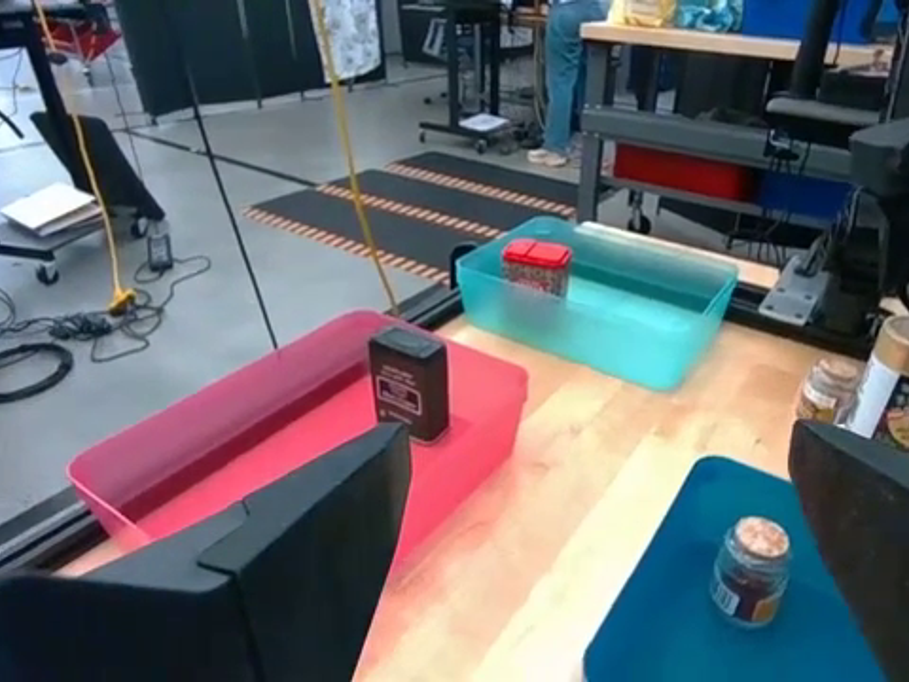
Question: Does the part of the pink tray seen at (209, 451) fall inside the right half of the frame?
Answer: no

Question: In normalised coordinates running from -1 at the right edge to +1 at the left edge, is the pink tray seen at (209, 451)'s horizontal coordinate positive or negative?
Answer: positive

